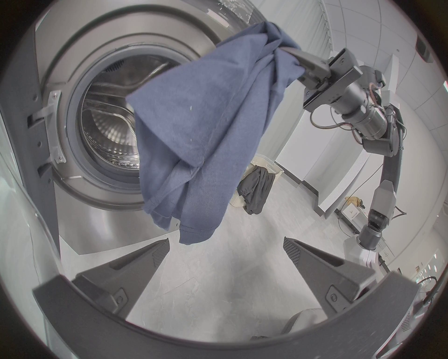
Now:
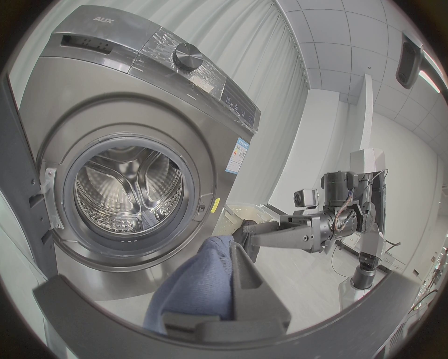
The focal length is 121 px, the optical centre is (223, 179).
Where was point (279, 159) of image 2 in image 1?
[292, 116]
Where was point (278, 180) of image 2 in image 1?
[288, 139]
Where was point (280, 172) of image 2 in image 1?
[291, 130]
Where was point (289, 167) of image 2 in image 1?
[301, 127]
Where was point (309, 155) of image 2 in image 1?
[324, 117]
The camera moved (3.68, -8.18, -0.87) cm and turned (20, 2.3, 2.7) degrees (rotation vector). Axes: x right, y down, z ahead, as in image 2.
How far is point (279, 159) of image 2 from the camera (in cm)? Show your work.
In image 1: (292, 116)
Lens distortion: too large to triangulate
Depth by eye ≈ 200.4 cm
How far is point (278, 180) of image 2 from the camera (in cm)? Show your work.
In image 1: (288, 139)
Lens distortion: too large to triangulate
Depth by eye ≈ 237.6 cm
